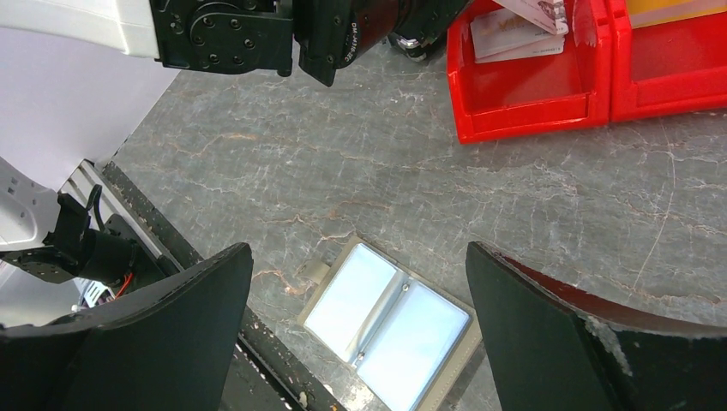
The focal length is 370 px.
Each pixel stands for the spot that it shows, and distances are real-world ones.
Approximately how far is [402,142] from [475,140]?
8.9 cm

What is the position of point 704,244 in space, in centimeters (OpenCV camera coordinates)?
(24.3, 2.7, 26.0)

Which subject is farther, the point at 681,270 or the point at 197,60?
the point at 681,270

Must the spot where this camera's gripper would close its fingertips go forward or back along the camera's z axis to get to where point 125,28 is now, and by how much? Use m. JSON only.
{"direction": "forward", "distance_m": 0.048}

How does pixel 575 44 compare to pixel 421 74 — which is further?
pixel 421 74

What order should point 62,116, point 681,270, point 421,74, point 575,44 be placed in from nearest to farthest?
point 681,270 < point 575,44 < point 421,74 < point 62,116

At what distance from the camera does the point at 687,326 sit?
0.212ft

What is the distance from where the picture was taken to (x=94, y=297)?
0.523 m

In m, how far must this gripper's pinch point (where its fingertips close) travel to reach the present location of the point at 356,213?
0.244

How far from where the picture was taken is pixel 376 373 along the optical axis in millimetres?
305

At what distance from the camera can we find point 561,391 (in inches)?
3.12

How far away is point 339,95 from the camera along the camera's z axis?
1.555ft

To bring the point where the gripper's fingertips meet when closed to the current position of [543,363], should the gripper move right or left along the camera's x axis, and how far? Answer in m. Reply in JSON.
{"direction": "right", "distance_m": 0.044}

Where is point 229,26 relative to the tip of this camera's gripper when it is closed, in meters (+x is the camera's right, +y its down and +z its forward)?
(-0.071, -0.116, 0.052)

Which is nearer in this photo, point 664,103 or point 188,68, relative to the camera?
point 188,68

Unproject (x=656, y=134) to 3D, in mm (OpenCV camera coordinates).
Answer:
(241, -59, 300)

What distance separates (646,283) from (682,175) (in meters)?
0.090

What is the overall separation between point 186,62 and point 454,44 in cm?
22.2

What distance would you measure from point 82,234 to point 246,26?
0.377 meters

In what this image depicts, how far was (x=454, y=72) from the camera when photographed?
313 mm

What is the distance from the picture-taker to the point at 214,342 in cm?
11.1

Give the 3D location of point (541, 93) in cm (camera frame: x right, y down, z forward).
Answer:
(17.4, -11.0, 35.6)

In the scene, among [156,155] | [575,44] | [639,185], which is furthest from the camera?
[156,155]

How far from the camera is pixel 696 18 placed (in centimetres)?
32.1

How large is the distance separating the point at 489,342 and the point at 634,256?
22.1 centimetres

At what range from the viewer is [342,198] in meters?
0.408

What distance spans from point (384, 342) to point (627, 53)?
0.952 feet
